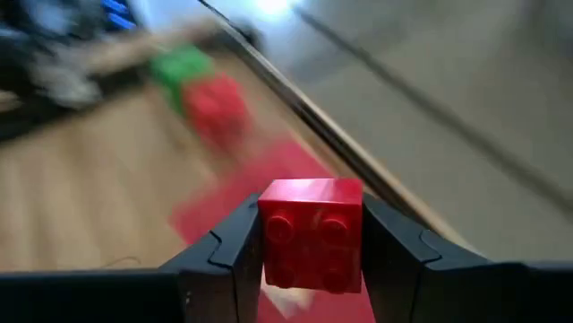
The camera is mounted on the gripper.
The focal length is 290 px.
How wide do my fingers need to spread to hold the small red brick?
A: 5.9 cm
B: 2.9 cm
C: 25.2 cm
D: 12.2 cm

B

